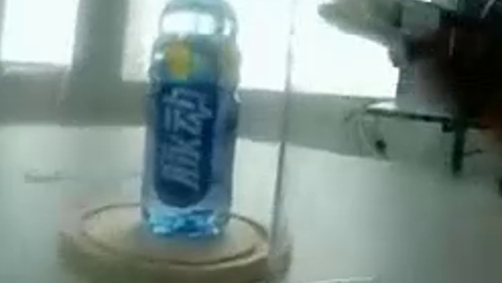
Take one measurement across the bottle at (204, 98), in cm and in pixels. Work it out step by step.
True size ≈ 6.6 cm
Endpoints: (149, 96), (238, 100)
Apparent size = √((238 - 149)² + (100 - 96)²) = 89 px
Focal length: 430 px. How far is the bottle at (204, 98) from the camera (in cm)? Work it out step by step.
Depth = focal length · true size / apparent size = 430 · 6.6 / 89 = 31.9 cm
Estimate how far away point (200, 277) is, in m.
0.259
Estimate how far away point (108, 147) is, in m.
0.875
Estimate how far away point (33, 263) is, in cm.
26.7
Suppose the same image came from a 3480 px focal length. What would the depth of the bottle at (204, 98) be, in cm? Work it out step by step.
Depth = focal length · true size / apparent size = 3480 · 6.6 / 89 = 258.1 cm
